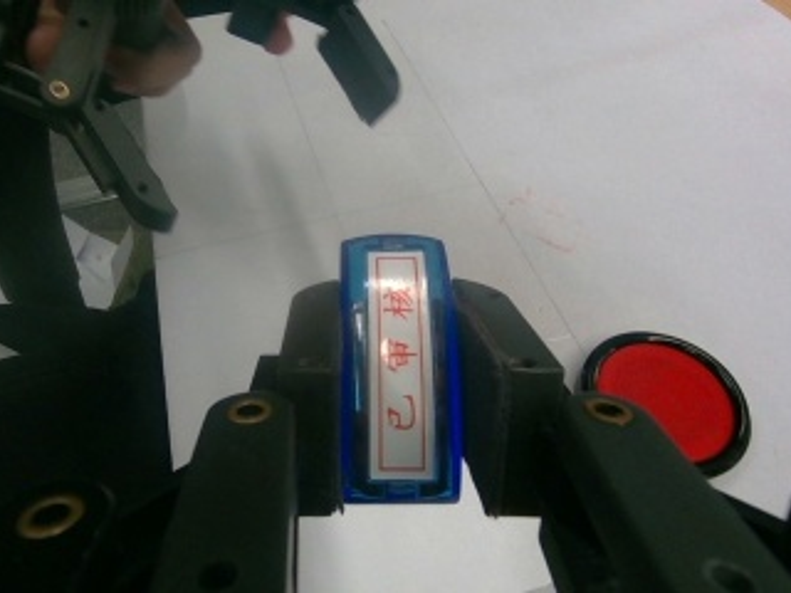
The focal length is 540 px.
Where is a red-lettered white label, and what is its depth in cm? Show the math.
Location: (399, 324)
Endpoints: (402, 253), (402, 478)
Size in the image = 478 - 253 = 225 px
Physical size ≈ 4.0 cm
Depth = focal length * physical size / size in the image = 540 * 4.0 / 225 = 9.6 cm
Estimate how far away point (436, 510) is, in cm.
22.0
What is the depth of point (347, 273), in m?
0.10
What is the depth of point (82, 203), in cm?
125.3
